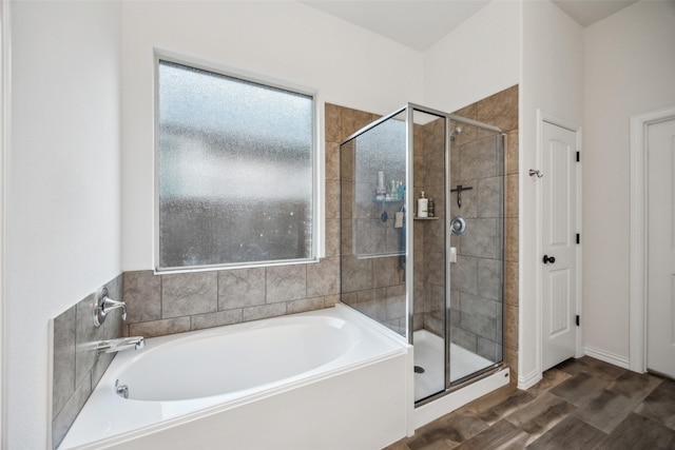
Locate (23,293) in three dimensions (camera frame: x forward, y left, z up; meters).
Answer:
(0.75, 0.87, -0.19)

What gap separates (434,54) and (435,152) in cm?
141

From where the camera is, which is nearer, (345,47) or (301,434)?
(301,434)

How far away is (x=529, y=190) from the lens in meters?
2.03

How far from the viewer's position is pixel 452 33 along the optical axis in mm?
2471

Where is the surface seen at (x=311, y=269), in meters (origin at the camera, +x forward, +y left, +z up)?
(2.18, 0.21, -0.36)

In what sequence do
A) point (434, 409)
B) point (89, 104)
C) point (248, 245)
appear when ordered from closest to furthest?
point (89, 104) < point (434, 409) < point (248, 245)

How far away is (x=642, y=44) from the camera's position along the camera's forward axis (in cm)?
214

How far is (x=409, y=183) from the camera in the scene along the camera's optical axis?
1.67m

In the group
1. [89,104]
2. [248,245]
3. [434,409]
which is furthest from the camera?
[248,245]

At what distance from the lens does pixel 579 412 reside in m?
1.71

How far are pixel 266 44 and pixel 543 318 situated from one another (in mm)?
3009

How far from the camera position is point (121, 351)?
5.02ft

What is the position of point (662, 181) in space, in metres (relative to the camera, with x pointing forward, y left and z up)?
(2.08, -2.52, 0.33)

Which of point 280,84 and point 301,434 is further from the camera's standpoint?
point 280,84

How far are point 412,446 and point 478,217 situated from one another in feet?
5.02

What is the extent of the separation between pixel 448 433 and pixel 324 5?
3134 mm

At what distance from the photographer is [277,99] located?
215 cm

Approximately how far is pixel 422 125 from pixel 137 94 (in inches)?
71.8

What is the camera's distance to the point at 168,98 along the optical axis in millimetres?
1815

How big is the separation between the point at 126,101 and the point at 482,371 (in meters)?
2.96

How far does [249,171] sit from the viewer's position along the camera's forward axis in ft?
6.63
